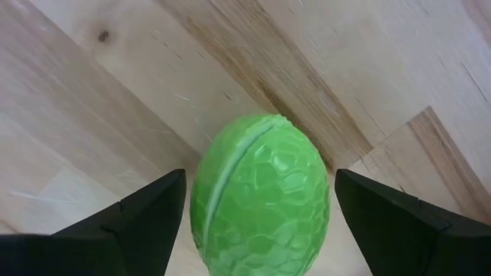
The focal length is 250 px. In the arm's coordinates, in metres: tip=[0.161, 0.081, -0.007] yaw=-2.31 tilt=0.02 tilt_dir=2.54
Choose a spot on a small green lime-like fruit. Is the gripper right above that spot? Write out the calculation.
Small green lime-like fruit: at (259, 196)
Where the gripper would land: (269, 179)
Error right in the picture ~ -0.006 m
Error up in the picture ~ 0.009 m, after correcting for the viewing angle (in raw pixels, the point is below the landing spot)
Picture right, in the arm's axes = (cos(yaw), sin(yaw)) = (cos(-2.31), sin(-2.31)) = (-0.674, -0.739)
Picture up, in the arm's axes = (-sin(yaw), cos(yaw)) = (0.739, -0.674)
Move = error right * picture right + error up * picture up = -0.006 * (-0.674, -0.739) + 0.009 * (0.739, -0.674) = (0.011, -0.002) m
New position = tip + move = (0.161, 0.081) + (0.011, -0.002) = (0.172, 0.079) m
Distance to move = sqrt(0.011**2 + (-0.002)**2) = 0.011 m
Lined up (within 0.02 m)? 0.011 < 0.02, so yes
